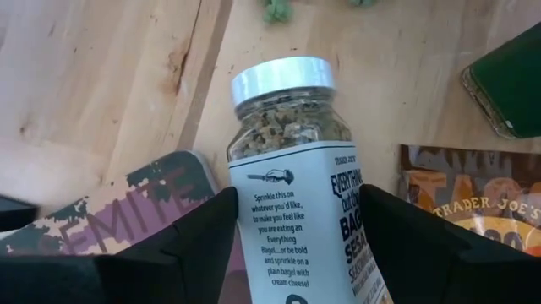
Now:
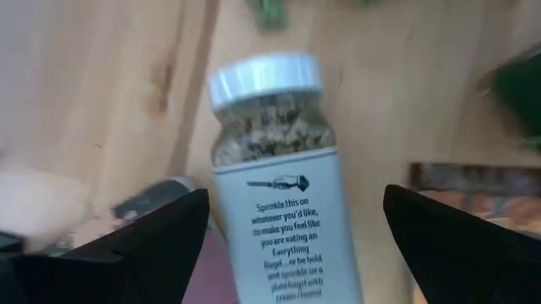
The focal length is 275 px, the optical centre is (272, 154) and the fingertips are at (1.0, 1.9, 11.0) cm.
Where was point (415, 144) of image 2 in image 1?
[403, 127]
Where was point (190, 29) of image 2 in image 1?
[205, 18]
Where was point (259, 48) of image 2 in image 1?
[265, 40]
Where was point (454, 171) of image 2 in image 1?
[438, 153]
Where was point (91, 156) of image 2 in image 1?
[107, 131]
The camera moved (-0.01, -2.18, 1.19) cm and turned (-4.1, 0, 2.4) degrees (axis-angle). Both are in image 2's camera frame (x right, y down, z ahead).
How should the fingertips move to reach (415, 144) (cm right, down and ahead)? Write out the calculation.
Match in image 1: (403, 127)
Lens distortion: small
Corrected for the turn = (403, 127) rotated by (4.1, 0, -2.4) degrees = (403, 101)
Disparity in y = 101 - 144 = -43 px
Pixels from centre = 101 - 154 = -53 px
Depth = (focal length · move down - pixels from centre · move ahead) / disparity = (275 · (-2.18) - (-53) · 1.19) / (-43) = (-599.5 - (-63.07)) / (-43) = -536.43 / (-43) = 12.5 cm
Right of the camera = (x - centre x) · depth / focal length = (415 - 272) · 12.5 / 275 = 6.5 cm
Down from the camera = (y - centre y) · depth / focal length = (144 - 154) · 12.5 / 275 = -0.5 cm
From the fingertips = (right, down, depth) - fingertips = (6.5, -0.5, 12.5) - (1.0, 1.9, 11.0) = (5.5, -2.4, 1.5) cm
Between the fingers? no
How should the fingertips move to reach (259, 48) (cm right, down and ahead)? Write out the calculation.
Match in image 1: (265, 40)
Lens distortion: small
Corrected for the turn = (265, 40) rotated by (4.1, 0, -2.4) degrees = (259, 17)
Disparity in y = 17 - 48 = -31 px
Pixels from centre = 17 - 154 = -137 px
Depth = (focal length · move down - pixels from centre · move ahead) / disparity = (275 · (-2.18) - (-137) · 1.19) / (-31) = (-599.5 - (-163.03)) / (-31) = -436.47 / (-31) = 14.1 cm
Right of the camera = (x - centre x) · depth / focal length = (259 - 272) · 14.1 / 275 = -0.7 cm
Down from the camera = (y - centre y) · depth / focal length = (48 - 154) · 14.1 / 275 = -5.4 cm
From the fingertips = (right, down, depth) - fingertips = (-0.7, -5.4, 14.1) - (1.0, 1.9, 11.0) = (-1.7, -7.3, 3.1) cm
Between the fingers? no
